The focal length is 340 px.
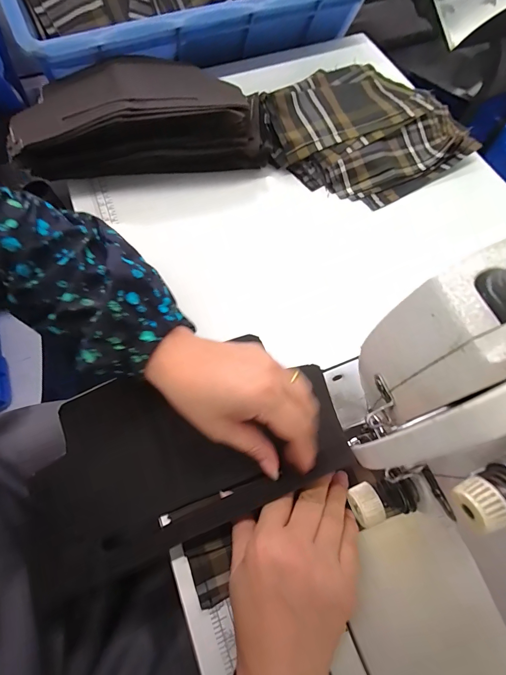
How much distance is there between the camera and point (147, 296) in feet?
0.85

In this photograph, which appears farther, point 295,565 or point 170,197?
point 170,197

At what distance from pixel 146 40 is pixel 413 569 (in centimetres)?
68.4

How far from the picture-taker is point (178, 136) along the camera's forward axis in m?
0.39

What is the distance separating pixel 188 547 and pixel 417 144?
1.790 ft

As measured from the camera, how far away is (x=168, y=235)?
44.9 cm

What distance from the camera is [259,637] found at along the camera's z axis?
212 millimetres

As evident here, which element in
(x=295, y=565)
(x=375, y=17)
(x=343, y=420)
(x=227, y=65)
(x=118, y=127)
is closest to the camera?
(x=295, y=565)

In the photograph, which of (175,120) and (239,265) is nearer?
(175,120)

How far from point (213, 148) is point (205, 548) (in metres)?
0.42

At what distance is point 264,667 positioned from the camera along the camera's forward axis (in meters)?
0.21

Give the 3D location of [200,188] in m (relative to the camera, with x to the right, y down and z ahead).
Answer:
(-0.069, -0.193, 0.442)

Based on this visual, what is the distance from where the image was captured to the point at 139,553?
0.27 metres

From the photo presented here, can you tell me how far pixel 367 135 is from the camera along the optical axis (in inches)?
17.38

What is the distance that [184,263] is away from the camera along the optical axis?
1.536 feet

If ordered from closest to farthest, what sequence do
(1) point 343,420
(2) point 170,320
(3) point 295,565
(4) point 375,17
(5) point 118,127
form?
(3) point 295,565 < (2) point 170,320 < (1) point 343,420 < (5) point 118,127 < (4) point 375,17

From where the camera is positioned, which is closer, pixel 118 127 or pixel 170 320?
pixel 170 320

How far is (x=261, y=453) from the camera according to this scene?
268 millimetres

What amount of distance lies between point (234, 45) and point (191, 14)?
0.283 feet

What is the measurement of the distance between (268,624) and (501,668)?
0.19 meters

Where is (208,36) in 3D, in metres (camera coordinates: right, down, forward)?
(-0.065, -0.438, 0.494)

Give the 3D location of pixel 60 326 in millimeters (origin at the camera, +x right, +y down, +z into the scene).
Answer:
(-152, -8, 267)

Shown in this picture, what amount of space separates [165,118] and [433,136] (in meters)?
0.36
